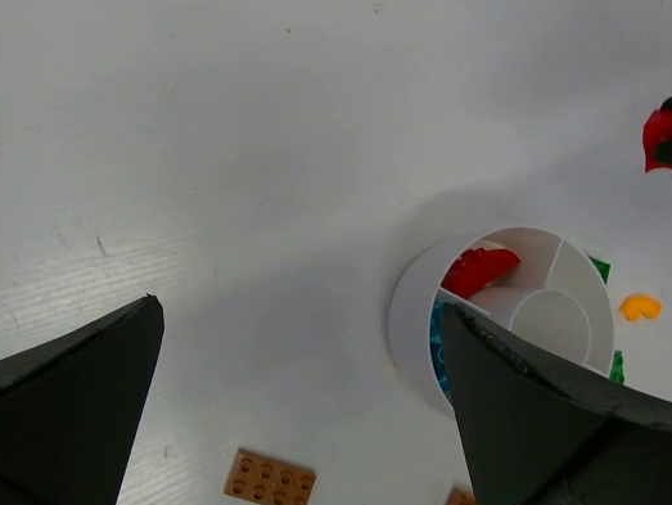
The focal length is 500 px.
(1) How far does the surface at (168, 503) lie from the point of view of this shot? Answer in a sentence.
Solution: In this image, the depth of the surface at (168, 503) is roughly 36.3 cm.
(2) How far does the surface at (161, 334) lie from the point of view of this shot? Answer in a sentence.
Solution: In this image, the depth of the surface at (161, 334) is roughly 15.5 cm.
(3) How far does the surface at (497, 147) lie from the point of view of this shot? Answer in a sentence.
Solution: In this image, the depth of the surface at (497, 147) is roughly 45.7 cm.
